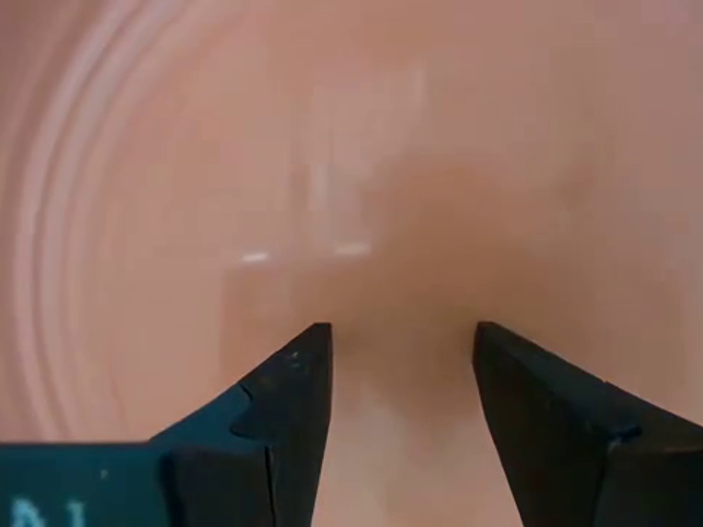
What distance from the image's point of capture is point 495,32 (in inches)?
3.81

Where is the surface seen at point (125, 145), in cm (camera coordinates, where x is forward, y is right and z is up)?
(10.9, -5.2, 2.7)

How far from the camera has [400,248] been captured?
0.107 m

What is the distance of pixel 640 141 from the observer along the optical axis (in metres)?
0.092

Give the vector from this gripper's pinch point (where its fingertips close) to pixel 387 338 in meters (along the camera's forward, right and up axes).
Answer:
(0.001, -0.005, 0.003)

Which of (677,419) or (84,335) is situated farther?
(84,335)

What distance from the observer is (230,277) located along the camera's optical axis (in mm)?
113

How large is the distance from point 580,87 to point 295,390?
8.2 centimetres

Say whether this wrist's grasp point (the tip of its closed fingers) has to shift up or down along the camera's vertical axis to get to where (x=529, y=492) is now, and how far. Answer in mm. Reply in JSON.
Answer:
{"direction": "down", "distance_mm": 19}

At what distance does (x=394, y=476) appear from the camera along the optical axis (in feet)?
0.374

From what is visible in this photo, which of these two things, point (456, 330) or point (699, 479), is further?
point (456, 330)

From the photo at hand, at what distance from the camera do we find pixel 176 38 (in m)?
0.106

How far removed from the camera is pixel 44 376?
0.384 feet

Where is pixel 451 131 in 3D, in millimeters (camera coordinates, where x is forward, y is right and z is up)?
(103, 22, 29)

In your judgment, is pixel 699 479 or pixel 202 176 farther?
pixel 202 176

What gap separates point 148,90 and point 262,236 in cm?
4.1

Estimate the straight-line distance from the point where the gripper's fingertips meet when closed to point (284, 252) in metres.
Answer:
0.036

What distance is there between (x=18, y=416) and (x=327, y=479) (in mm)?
78

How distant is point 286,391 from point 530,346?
0.047 m

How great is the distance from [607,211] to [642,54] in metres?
0.031

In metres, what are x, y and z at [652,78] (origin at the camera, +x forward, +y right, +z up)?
(0.091, 0.059, 0.036)

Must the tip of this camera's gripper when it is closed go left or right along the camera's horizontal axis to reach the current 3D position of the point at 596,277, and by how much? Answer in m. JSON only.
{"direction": "right", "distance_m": 0.038}

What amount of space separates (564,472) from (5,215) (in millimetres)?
128

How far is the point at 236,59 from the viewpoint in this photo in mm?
107

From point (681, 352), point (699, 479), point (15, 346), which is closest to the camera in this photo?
point (699, 479)

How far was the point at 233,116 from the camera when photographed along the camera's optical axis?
0.109 meters

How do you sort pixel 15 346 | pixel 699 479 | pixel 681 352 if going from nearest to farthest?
pixel 699 479 < pixel 681 352 < pixel 15 346
